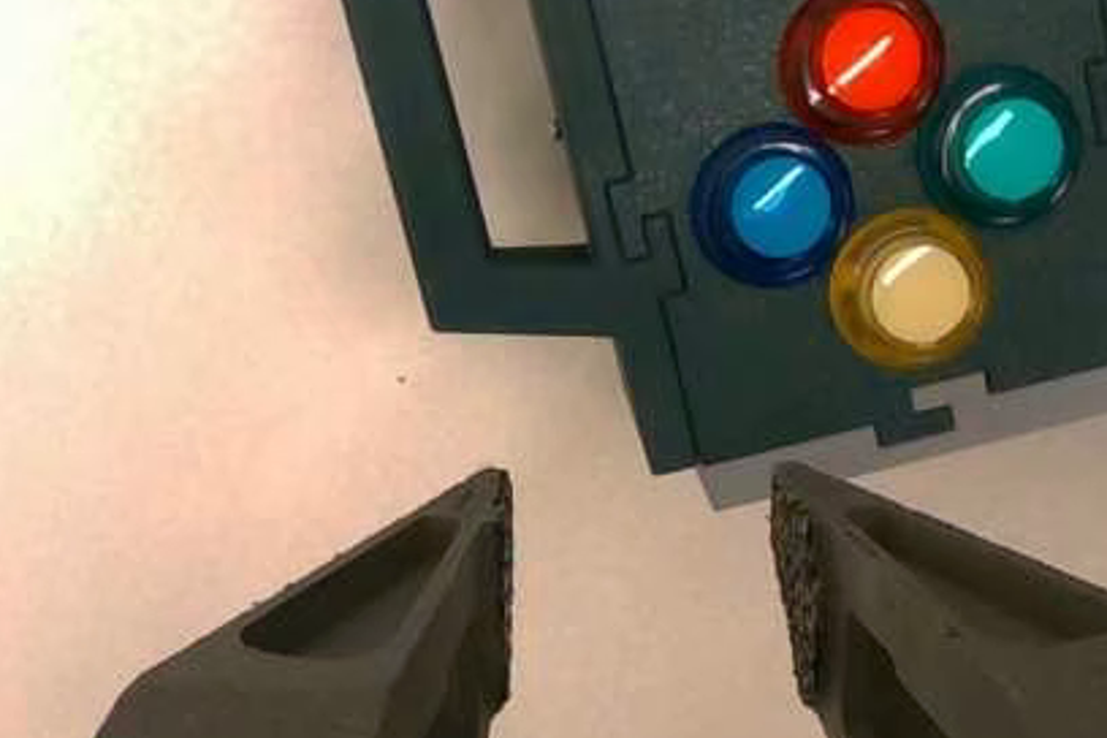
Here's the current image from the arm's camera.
Q: What's the length of the vector from the blue button located at <782, 199> to the red button located at <861, 55>? Use a full sentence.
A: The distance separating the blue button located at <782, 199> and the red button located at <861, 55> is roughly 3.1 cm.
Q: What width must the gripper clear to close on the blue button located at <782, 199>? Tell me briefly.
A: The blue button located at <782, 199> is roughly 2.0 cm across.
Q: What distance is the blue button located at <782, 199> from the camera at? Use a full sentence.
A: In camera coordinates, the blue button located at <782, 199> has a depth of 22.8 cm.
